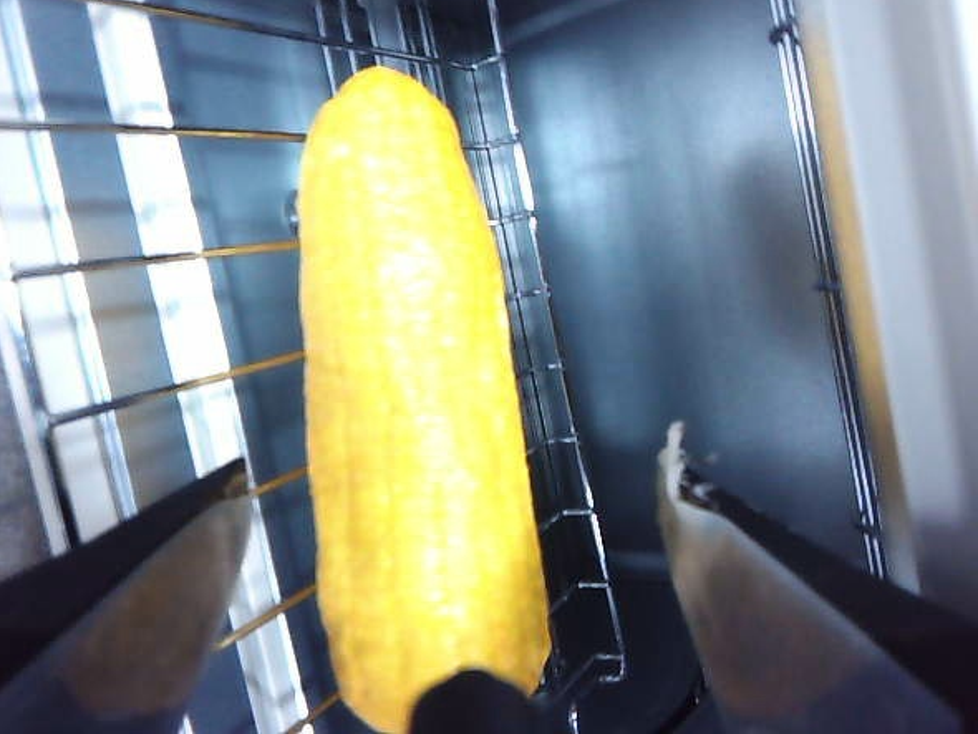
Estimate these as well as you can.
tool tip to the corn @ (415, 438), distance please
I need it in centimetres.
approx. 1.9 centimeters
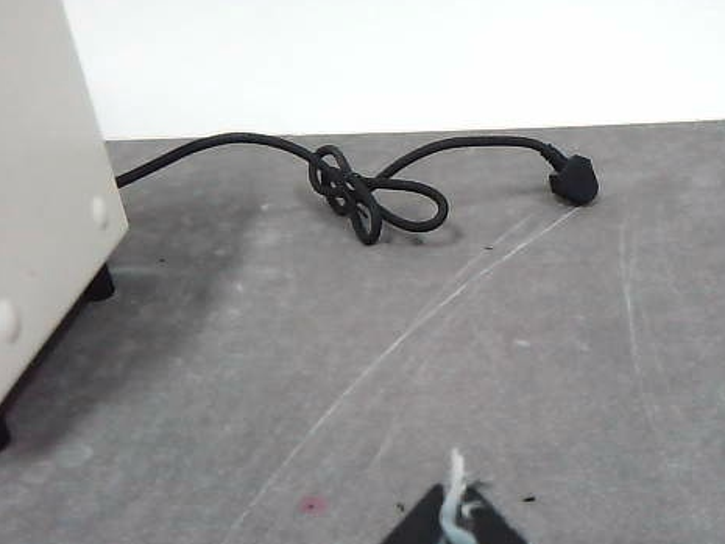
tool tip to the plug, distance please
I need it in centimetres.
approx. 44.5 centimeters
